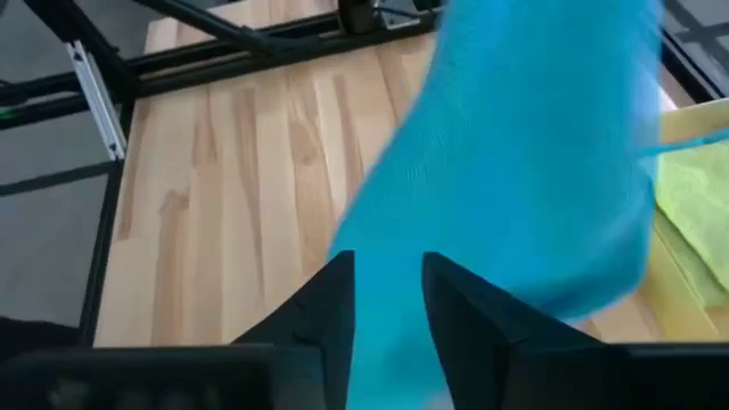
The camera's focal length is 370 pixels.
- Please estimate the fingertips' distance from the lime towel near (695, 195). (Unit: centimetres) No need to be exact.
= 37
